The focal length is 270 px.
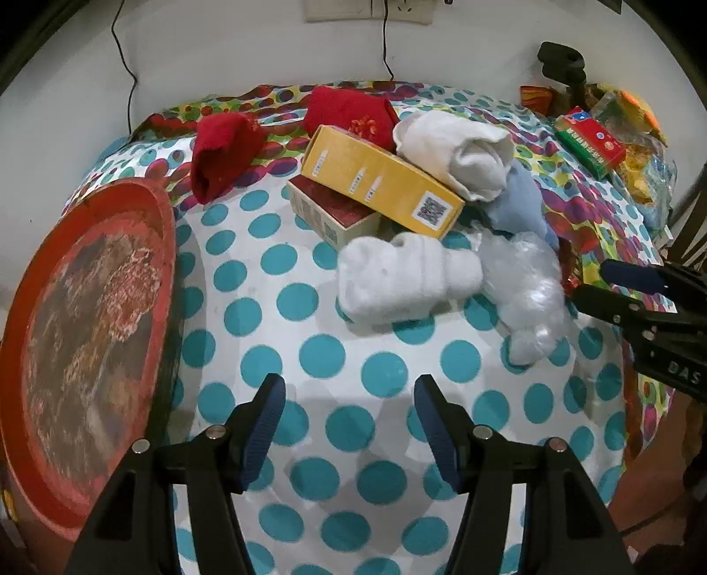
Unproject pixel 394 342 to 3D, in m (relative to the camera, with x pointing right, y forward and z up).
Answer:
(0.025, 0.143, -0.020)

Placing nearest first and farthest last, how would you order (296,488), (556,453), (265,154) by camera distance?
(556,453) < (296,488) < (265,154)

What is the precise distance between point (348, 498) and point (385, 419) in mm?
45

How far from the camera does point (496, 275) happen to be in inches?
5.10

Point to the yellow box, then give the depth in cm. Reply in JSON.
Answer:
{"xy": [379, 181], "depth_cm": 13.0}

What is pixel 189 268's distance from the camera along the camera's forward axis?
0.17 m

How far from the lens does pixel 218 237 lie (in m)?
0.18

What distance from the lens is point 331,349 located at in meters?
0.14

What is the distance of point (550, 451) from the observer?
5.7cm

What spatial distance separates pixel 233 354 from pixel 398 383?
0.09 meters

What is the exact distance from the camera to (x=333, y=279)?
161 millimetres

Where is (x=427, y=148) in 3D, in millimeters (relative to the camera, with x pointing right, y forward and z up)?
(44, 130, 88)

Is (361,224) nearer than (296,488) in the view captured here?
No

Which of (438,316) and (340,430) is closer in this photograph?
(340,430)

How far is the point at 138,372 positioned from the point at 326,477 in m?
0.13

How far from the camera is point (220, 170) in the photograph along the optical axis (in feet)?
0.59

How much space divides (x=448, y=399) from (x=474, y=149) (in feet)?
0.45

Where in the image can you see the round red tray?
(84, 335)

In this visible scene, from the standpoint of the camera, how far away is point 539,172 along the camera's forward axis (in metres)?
0.22
